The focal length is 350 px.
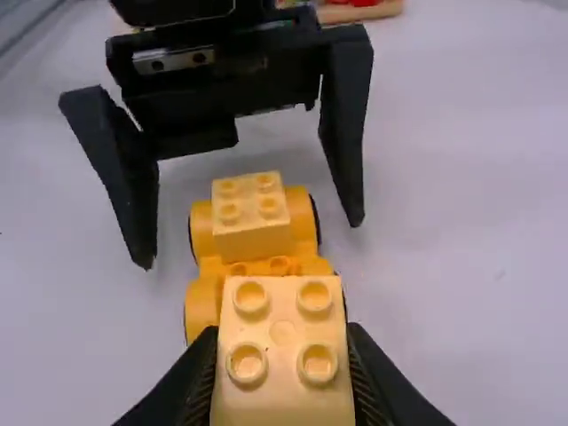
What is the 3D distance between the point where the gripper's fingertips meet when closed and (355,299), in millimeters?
70

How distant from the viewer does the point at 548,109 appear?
0.258 meters

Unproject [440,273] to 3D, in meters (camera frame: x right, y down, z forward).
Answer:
(0.073, 0.027, 0.164)

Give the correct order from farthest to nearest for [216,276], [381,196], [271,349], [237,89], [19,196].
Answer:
[19,196] → [381,196] → [237,89] → [216,276] → [271,349]

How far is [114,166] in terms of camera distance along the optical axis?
0.477ft

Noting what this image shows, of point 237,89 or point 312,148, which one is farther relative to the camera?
point 312,148

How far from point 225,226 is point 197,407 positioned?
0.269ft

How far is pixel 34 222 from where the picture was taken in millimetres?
213

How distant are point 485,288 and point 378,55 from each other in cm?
28.2

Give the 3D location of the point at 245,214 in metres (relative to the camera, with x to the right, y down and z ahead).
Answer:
(-0.016, -0.001, 0.145)

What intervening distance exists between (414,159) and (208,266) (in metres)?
0.154

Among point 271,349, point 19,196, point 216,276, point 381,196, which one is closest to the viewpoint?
point 271,349

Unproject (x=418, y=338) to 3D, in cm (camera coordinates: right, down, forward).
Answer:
(5.5, 5.0, 14.2)

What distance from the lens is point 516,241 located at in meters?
0.173

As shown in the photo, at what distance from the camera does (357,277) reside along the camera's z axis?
0.166 meters

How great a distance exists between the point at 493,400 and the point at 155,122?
19.5 cm

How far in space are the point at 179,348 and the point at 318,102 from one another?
0.220 meters

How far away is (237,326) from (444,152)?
0.653 ft

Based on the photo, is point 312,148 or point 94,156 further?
point 312,148

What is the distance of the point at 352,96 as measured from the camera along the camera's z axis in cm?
15.3

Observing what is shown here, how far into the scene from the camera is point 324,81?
16.9cm

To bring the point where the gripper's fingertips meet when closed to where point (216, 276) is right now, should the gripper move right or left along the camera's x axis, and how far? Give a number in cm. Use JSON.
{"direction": "left", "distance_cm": 2.9}

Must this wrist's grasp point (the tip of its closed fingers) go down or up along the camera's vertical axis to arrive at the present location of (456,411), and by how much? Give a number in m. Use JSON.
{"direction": "down", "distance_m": 0.034}

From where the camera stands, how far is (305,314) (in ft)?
0.286

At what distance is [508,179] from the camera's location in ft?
0.677

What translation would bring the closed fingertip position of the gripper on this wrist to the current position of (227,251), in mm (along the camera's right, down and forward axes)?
(-24, -21, 49)

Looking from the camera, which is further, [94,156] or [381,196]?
[381,196]
